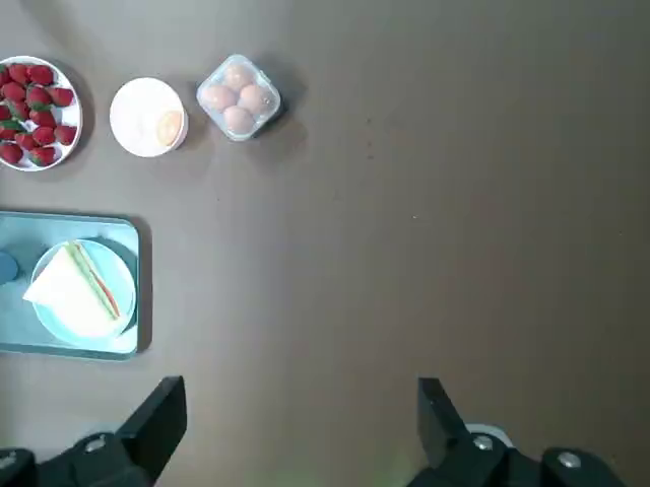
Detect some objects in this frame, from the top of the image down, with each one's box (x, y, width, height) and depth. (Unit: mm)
1. clear plastic egg carton: [196, 54, 85, 87]; 586 mm
2. egg: [223, 64, 31, 28]; 574 mm
3. red strawberry: [8, 64, 21, 22]; 626 mm
4. red strawberry: [27, 65, 27, 20]; 623 mm
5. egg: [201, 84, 36, 28]; 578 mm
6. egg: [239, 84, 35, 32]; 579 mm
7. red strawberry: [26, 86, 26, 25]; 622 mm
8. red strawberry: [47, 87, 27, 20]; 632 mm
9. red strawberry: [7, 100, 22, 21]; 631 mm
10. egg: [223, 106, 32, 29]; 581 mm
11. red strawberry: [29, 110, 28, 18]; 629 mm
12. red strawberry: [54, 126, 23, 20]; 635 mm
13. red strawberry: [31, 127, 25, 19]; 630 mm
14. red strawberry: [15, 133, 24, 17]; 631 mm
15. red strawberry: [0, 143, 23, 21]; 641 mm
16. red strawberry: [29, 147, 27, 19]; 634 mm
17. blue tray: [0, 211, 143, 149]; 680 mm
18. light blue plate: [31, 239, 105, 108]; 660 mm
19. blue cup: [0, 252, 18, 33]; 661 mm

